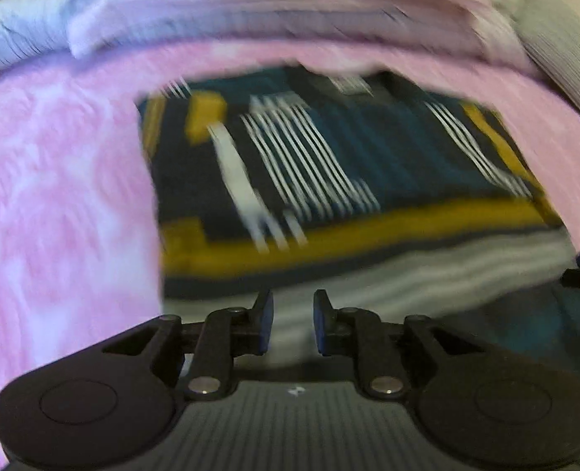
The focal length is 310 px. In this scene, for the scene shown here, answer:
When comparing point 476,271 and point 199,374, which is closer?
point 199,374

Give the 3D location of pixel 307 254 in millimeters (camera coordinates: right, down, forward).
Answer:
(12, 13, 208)

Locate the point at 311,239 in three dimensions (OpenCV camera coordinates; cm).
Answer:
(1.4, 0.3, 21.3)

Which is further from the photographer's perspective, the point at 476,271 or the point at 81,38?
the point at 81,38

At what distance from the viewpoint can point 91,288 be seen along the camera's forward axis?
0.19m

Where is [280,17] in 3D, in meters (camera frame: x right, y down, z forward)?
(-0.016, -0.331, 0.386)

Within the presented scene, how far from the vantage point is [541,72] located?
0.55 meters

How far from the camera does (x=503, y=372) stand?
0.181ft

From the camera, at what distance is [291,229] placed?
0.22m

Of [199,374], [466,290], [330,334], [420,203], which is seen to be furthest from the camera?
[420,203]

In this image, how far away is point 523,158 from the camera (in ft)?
1.06

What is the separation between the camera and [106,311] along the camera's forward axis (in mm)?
186

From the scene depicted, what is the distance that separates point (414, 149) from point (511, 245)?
137mm

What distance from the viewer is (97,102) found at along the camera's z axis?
30.6 cm

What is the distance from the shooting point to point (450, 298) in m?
0.20

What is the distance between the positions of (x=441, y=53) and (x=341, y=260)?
537mm

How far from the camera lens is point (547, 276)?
225 mm

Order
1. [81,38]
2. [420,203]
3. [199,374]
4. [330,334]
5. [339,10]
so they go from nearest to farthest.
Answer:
1. [199,374]
2. [330,334]
3. [420,203]
4. [81,38]
5. [339,10]

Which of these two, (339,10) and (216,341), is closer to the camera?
(216,341)

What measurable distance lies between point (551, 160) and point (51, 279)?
2.226ft

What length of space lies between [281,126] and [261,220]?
0.11m

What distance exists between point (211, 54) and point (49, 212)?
303 mm

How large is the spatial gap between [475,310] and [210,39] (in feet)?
1.61
